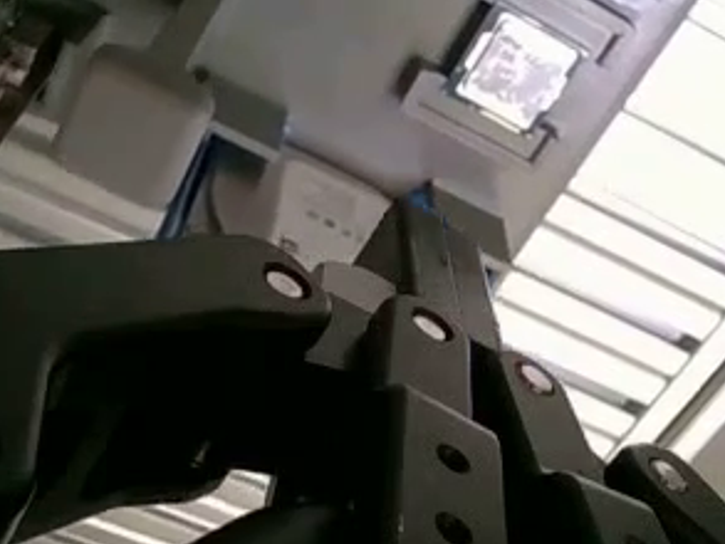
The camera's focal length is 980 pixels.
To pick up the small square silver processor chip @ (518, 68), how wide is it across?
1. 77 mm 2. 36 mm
2
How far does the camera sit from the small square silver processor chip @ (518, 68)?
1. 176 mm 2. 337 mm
2
